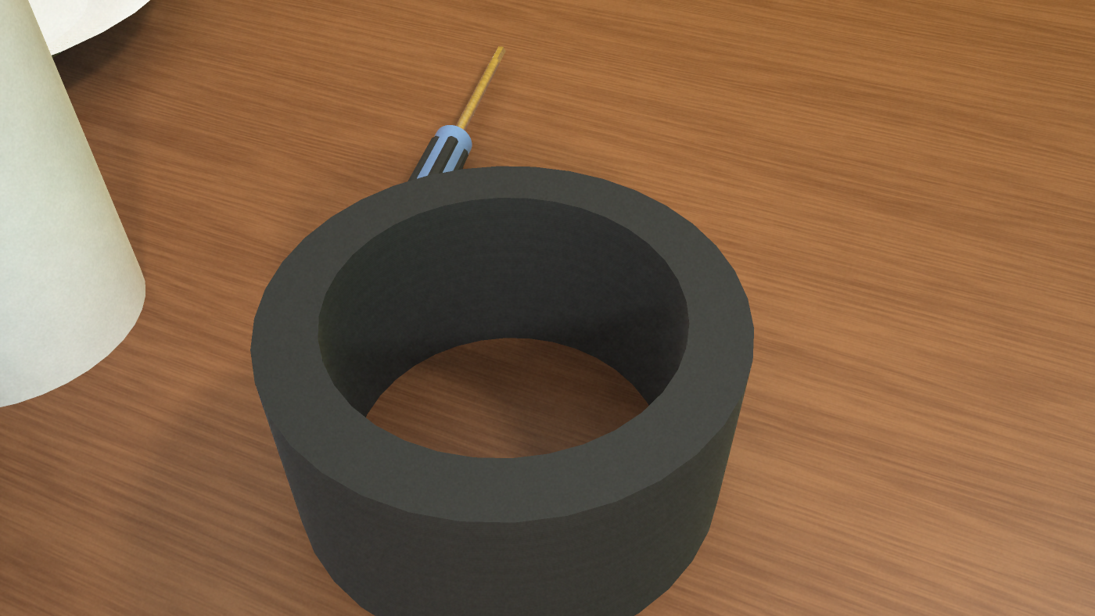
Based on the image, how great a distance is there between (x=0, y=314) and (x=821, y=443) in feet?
0.655

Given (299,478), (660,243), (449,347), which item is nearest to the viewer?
(299,478)

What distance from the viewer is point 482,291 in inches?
9.01

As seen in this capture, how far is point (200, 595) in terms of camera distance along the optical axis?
187mm

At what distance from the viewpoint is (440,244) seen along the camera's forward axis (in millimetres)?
214

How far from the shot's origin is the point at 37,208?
203mm

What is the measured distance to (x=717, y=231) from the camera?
0.908 ft

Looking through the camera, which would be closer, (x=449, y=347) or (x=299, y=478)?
(x=299, y=478)

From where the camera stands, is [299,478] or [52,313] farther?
[52,313]

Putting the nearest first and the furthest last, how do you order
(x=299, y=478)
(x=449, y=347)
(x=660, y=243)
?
(x=299, y=478), (x=660, y=243), (x=449, y=347)

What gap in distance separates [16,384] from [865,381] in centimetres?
21.8

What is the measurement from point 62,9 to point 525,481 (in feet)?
1.119

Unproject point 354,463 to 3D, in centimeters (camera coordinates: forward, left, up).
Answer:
(15.3, 3.4, -2.7)

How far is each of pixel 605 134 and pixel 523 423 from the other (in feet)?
0.443

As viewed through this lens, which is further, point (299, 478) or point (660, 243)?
point (660, 243)

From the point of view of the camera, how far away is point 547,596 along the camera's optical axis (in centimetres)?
16.4

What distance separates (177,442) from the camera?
8.50 inches

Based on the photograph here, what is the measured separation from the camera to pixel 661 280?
198 millimetres

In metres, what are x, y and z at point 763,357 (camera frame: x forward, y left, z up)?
(0.238, -0.059, -0.013)

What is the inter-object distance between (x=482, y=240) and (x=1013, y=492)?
0.140 metres

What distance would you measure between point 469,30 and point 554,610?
27.2 cm

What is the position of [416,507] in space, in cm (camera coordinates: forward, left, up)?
(14.7, 2.2, -3.3)

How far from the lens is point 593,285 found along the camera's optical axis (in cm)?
22.0
